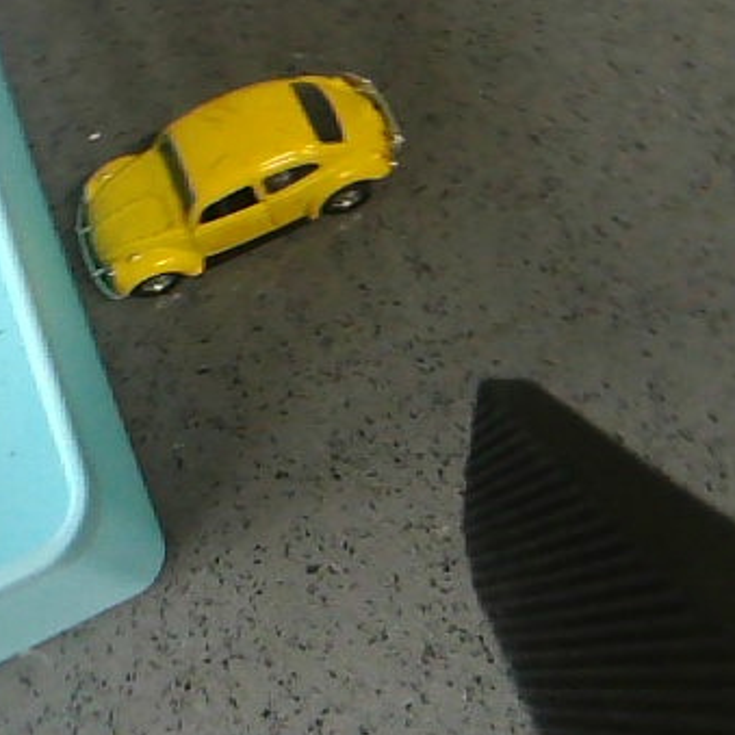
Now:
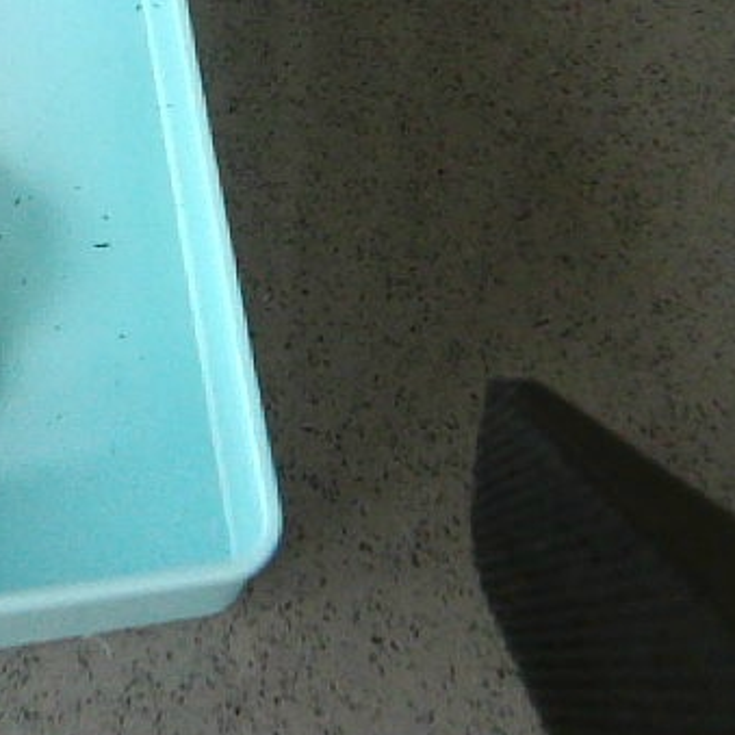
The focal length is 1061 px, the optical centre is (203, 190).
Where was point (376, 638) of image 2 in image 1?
[311, 568]
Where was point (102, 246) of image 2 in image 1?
out of view
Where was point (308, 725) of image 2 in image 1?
[262, 679]
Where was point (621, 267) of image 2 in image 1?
[493, 111]
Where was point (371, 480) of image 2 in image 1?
[276, 404]
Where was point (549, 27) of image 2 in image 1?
out of view
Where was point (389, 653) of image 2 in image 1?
[327, 580]
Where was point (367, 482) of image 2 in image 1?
[272, 407]
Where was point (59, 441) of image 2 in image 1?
out of view
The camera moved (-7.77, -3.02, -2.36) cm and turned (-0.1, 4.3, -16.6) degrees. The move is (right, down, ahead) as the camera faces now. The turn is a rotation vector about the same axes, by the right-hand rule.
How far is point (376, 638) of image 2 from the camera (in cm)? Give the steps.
Same point in image 1: (311, 568)
Lens distortion: small
With the camera's turn undone = (311, 568) rotated by (0.1, -4.3, 16.6) degrees = (120, 569)
Parallax in x = 120 - 376 = -256 px
Pixels from centre = 120 - 203 = -83 px
Depth = (focal length * move right - pixels from centre * move ahead) / parallax = (1061 * (-7.77) - (-83) * (-2.36)) / (-256) = (-8243.97 - 195.88) / (-256) = -8439.85 / (-256) = 33.0 cm
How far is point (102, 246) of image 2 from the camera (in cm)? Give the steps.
Same point in image 1: out of view, so can't triangulate
Depth ~ 39.8 cm
